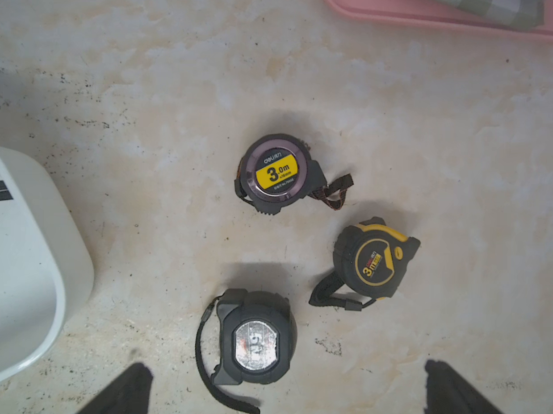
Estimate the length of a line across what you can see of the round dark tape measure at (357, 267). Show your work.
Actual size ≈ 6.2 cm
Edges: (333, 254), (396, 288)
Size in the image = √((396 − 333)² + (288 − 254)²) = 72 px
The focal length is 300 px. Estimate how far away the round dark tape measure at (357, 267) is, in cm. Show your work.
Distance = focal length × actual size ÷ size in the image = 300 × 6.2 ÷ 72 = 25.8 cm
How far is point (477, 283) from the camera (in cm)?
30.7
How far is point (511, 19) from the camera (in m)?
0.264
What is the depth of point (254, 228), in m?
0.279
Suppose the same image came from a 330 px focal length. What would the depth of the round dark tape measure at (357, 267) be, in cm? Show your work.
Distance = focal length × actual size ÷ size in the image = 330 × 6.2 ÷ 72 = 28.4 cm
